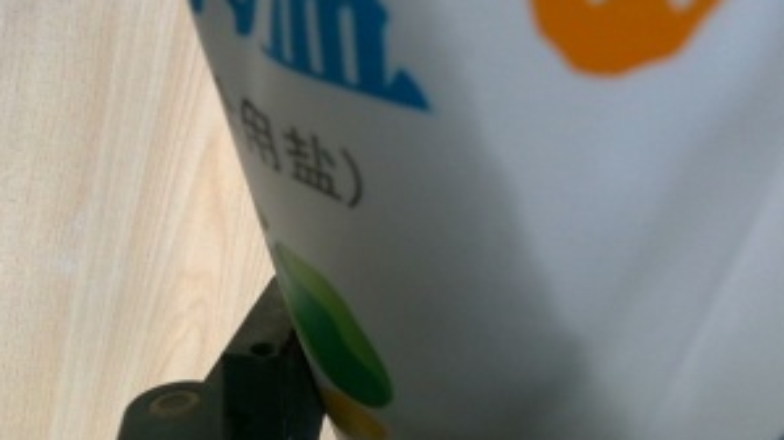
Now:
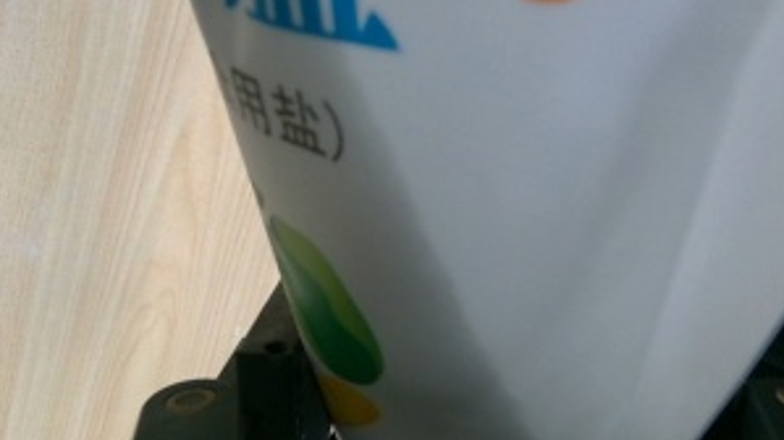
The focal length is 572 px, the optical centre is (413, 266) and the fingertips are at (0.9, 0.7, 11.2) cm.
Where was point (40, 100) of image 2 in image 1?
[72, 116]
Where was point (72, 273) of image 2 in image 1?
[106, 287]
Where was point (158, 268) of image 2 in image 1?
[189, 278]
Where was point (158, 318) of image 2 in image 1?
[191, 328]
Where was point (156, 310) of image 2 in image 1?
[188, 320]
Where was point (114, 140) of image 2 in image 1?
[143, 152]
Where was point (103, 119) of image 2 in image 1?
[133, 132]
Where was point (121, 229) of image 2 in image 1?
[153, 240]
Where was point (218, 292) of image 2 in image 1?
[248, 300]
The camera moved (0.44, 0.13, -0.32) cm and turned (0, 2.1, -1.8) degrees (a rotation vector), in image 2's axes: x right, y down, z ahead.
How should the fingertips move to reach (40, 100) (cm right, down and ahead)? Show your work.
Match in image 1: (72, 116)
Lens distortion: small
Without the rotation = (72, 116) rotated by (0, -2.1, 1.8) degrees = (48, 101)
Disparity in x = 48 - 40 = 8 px, too small to triangulate
Depth: about 16.7 cm
Right of the camera = (x - centre x) * depth / focal length = (40 - 413) * 16.7 / 572 = -10.9 cm
Down from the camera = (y - centre y) * depth / focal length = (100 - 266) * 16.7 / 572 = -4.8 cm
Offset = (right, down, depth) - fingertips = (-10.9, -4.8, 16.7) - (0.9, 0.7, 11.2) = (-11.8, -5.5, 5.5) cm
If I closed now, would that point be between the fingertips? no
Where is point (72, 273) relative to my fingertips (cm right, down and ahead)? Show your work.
Match in image 1: (106, 287)
Lens distortion: small
Without the rotation = (106, 287) rotated by (0, -2.1, 1.8) degrees = (78, 277)
Disparity in x = 78 - 72 = 6 px, too small to triangulate
Depth: about 20.3 cm
Right of the camera = (x - centre x) * depth / focal length = (72 - 413) * 20.3 / 572 = -12.1 cm
Down from the camera = (y - centre y) * depth / focal length = (273 - 266) * 20.3 / 572 = 0.2 cm
Offset = (right, down, depth) - fingertips = (-12.1, 0.2, 20.3) - (0.9, 0.7, 11.2) = (-13.0, -0.5, 9.1) cm
If I closed now, would that point be between the fingertips? no
